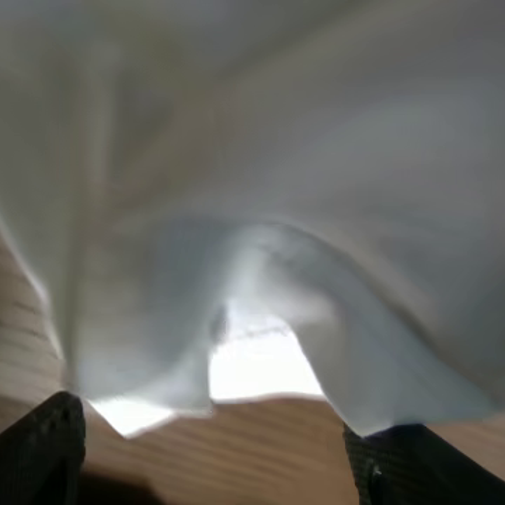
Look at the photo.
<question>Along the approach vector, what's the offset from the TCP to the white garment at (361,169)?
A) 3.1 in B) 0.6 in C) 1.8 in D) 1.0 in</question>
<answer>B</answer>
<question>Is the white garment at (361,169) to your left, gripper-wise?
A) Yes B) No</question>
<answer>B</answer>
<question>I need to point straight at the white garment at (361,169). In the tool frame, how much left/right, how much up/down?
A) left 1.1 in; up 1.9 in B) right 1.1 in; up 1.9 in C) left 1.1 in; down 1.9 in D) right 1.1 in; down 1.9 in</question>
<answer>B</answer>
